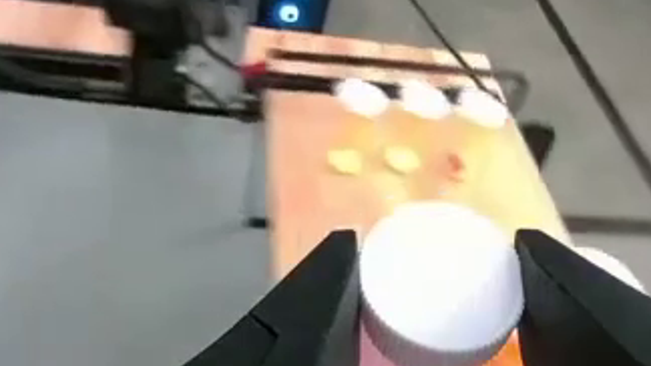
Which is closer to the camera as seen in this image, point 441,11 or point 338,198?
point 338,198

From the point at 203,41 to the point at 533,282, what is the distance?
0.546 m

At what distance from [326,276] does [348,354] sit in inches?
0.41

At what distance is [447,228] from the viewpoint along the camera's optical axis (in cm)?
10.4

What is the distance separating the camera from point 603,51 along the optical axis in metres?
2.531

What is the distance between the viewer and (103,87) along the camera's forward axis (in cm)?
66.0

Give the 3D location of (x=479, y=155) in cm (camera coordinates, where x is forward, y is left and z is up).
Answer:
(47.4, -11.4, 2.0)

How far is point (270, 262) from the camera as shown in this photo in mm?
558

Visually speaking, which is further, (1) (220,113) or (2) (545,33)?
(2) (545,33)

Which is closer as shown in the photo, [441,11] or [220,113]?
[220,113]

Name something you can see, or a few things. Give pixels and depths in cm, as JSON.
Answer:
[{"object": "white cap", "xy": [437, 280], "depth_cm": 9.8}]

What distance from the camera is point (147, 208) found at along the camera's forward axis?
0.578 m

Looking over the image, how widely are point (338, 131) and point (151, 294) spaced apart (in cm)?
19.4

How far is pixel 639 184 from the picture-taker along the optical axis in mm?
1934

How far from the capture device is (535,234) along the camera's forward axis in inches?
4.13

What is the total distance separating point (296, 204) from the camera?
1.352ft

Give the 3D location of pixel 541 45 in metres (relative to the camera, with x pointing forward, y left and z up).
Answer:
(2.472, -0.850, 0.542)

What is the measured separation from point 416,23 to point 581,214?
3.362ft
